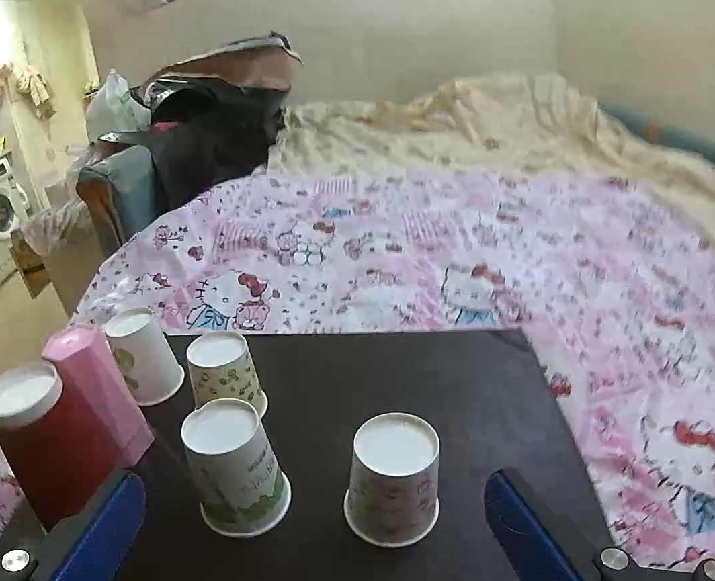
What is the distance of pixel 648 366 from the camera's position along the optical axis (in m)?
0.37

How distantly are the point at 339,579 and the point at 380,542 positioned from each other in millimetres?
38

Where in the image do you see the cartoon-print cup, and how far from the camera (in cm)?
(393, 479), 21.7 cm

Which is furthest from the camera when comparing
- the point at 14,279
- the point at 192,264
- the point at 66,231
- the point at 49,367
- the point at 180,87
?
the point at 14,279

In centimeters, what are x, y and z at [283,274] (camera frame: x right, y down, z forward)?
(-10.8, -2.4, 60.0)

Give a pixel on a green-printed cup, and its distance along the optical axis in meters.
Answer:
(237,466), 0.225 meters

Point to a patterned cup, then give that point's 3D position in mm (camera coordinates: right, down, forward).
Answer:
[227,372], at (-104, 64, 315)

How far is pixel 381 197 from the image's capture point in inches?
33.36

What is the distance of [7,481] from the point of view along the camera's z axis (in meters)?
0.25

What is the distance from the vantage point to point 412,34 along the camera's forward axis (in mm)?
1505

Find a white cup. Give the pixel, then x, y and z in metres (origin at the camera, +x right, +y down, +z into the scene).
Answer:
(143, 355), at (-0.199, 0.056, 0.345)

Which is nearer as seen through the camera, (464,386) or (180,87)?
(464,386)

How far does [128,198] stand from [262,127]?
2.543ft

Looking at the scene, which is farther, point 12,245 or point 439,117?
point 439,117

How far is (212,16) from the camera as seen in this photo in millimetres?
1400

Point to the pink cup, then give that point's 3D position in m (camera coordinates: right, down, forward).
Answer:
[99, 392], at (-0.194, 0.072, 0.262)

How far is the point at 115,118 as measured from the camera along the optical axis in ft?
3.50

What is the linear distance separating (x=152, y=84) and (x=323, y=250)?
114.9 cm

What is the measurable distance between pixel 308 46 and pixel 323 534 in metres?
1.75

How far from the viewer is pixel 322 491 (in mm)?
284

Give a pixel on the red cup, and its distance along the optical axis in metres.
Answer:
[46, 442], 0.188 metres

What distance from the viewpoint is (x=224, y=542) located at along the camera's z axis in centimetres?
24.2

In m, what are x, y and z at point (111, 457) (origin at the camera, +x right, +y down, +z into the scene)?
(-0.186, 0.122, 0.255)
